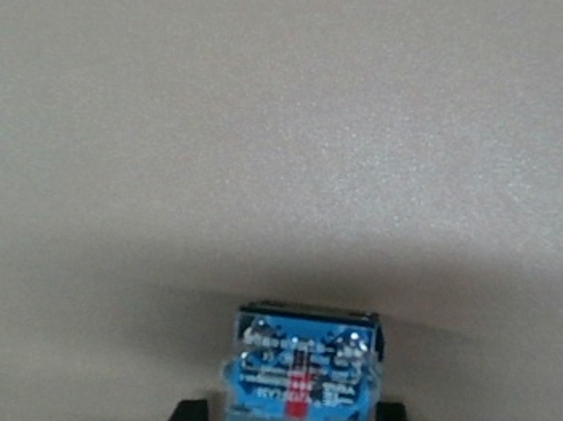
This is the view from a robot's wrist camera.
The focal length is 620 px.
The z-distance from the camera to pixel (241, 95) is 17.4 cm.
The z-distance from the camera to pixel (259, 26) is 17.4 cm.
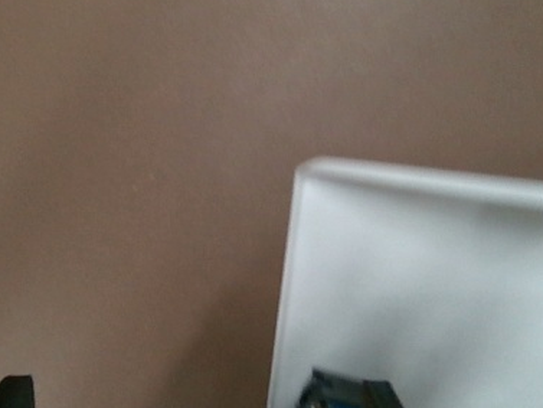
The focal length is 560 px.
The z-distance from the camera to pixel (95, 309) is 31.1 cm.
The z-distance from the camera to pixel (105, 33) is 29.8 cm.
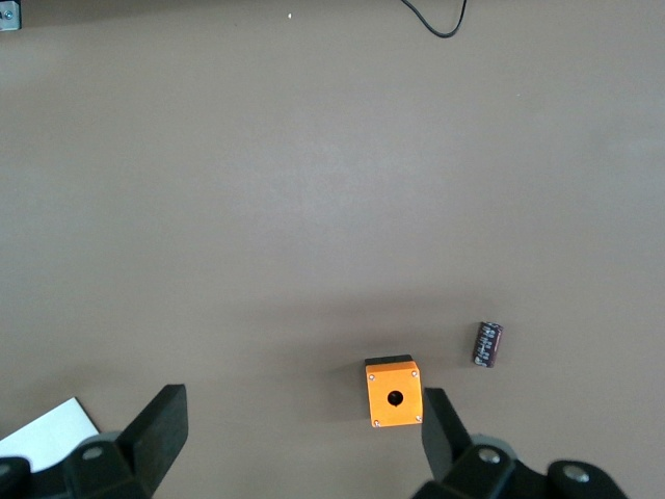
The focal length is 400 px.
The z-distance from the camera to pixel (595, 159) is 58.9 cm.
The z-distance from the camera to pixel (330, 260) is 60.6 cm.
